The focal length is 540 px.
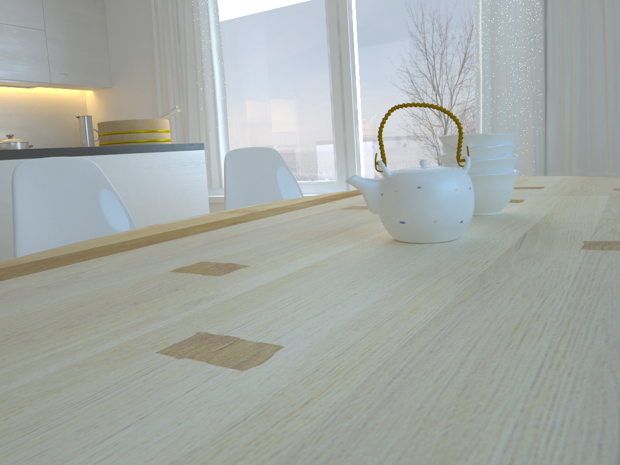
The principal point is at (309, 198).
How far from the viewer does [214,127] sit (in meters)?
4.24

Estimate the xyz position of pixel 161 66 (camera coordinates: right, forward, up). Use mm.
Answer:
(-1228, 4444, 1093)

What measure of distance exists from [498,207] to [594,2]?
232 cm

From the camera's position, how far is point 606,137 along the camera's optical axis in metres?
2.82

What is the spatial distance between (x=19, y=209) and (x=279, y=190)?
3.38 ft

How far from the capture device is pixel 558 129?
2.93 metres

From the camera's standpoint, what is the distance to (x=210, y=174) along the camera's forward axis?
4.22 m

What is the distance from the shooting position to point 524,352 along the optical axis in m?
0.37

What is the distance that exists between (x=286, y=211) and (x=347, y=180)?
54 centimetres

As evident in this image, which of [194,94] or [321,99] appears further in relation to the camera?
[194,94]

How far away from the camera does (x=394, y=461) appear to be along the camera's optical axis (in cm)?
26

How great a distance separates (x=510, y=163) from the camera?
1.02 metres

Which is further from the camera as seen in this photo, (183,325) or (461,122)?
(461,122)

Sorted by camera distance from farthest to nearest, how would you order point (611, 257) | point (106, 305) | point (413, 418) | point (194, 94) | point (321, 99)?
point (194, 94)
point (321, 99)
point (611, 257)
point (106, 305)
point (413, 418)

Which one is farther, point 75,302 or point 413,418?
point 75,302

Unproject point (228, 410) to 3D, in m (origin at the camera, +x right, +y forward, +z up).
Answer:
(-0.05, 0.32, -0.13)

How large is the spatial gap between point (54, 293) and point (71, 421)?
0.35 meters

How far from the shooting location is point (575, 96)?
9.31ft

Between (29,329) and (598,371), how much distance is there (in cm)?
47

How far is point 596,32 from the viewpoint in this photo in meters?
2.79

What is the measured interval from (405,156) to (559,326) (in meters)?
3.22

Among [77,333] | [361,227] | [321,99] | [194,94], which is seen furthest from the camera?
[194,94]

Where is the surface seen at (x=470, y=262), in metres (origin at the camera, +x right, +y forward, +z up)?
(0.20, 0.66, -0.08)
